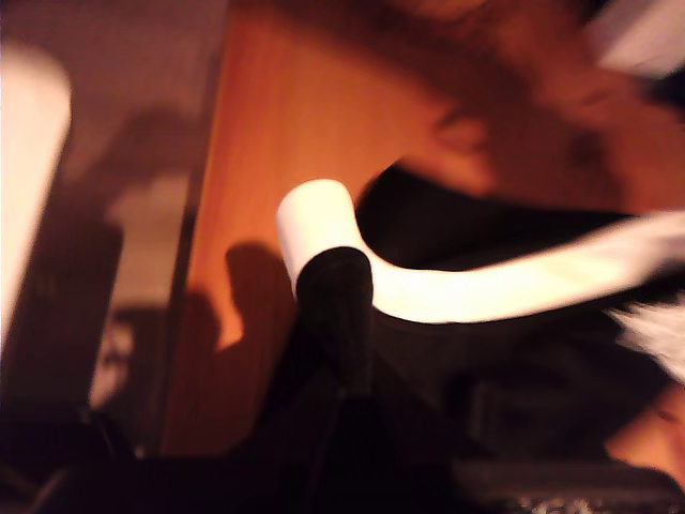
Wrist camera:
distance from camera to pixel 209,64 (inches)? 13.1 inches
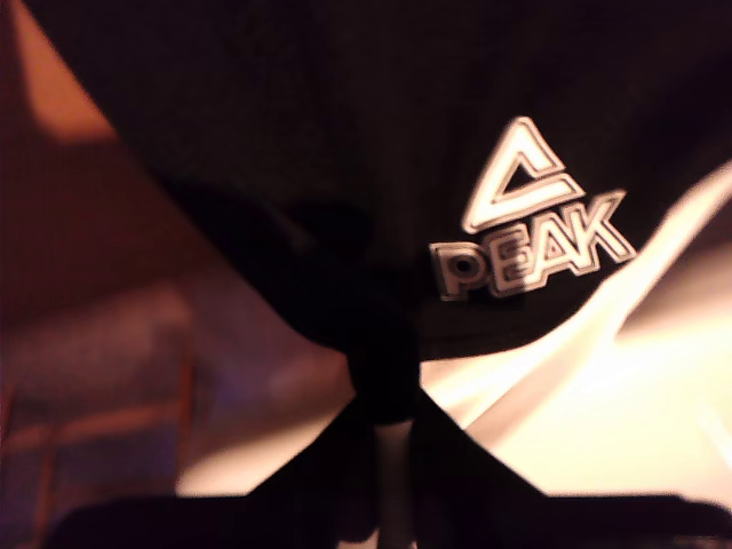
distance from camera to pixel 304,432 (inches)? 7.6 inches
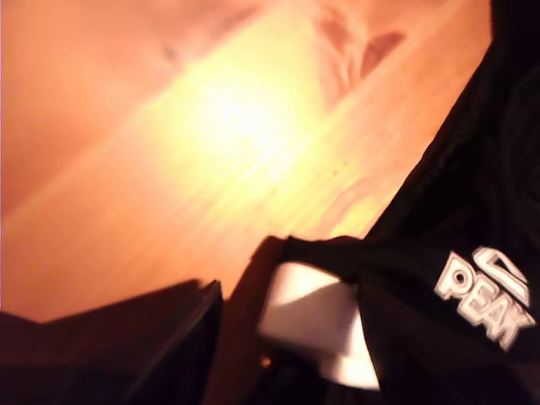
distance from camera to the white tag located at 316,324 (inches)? 5.3 inches
